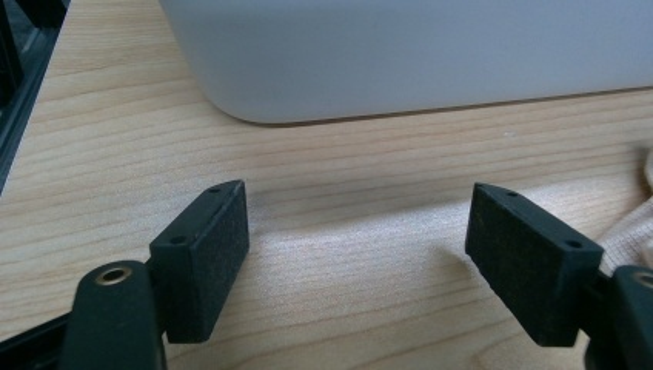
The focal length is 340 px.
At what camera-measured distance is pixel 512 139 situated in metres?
0.13

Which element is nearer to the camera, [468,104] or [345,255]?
[345,255]

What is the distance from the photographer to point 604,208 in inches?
4.71

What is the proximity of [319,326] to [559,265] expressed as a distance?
0.06 meters

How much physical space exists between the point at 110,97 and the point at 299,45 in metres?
0.09

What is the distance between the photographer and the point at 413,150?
12.7cm

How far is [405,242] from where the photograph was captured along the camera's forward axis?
109 millimetres

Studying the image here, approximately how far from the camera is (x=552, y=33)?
106 millimetres

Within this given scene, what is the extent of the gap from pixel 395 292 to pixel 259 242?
0.148 ft

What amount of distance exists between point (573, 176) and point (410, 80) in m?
0.07

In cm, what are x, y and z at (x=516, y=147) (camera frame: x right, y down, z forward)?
(7.5, -1.5, 13.1)

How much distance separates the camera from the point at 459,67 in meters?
0.11

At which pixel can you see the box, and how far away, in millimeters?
(408, 53), 105 millimeters

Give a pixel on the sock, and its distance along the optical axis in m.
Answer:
(635, 224), 0.116 m

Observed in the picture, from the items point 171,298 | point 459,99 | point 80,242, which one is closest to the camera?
point 171,298

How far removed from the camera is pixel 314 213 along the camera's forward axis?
4.45 inches

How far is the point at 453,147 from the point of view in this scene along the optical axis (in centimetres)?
12.9

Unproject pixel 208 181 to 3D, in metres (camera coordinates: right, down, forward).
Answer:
(-0.041, -0.002, 0.117)

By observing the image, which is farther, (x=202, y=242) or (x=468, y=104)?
(x=468, y=104)
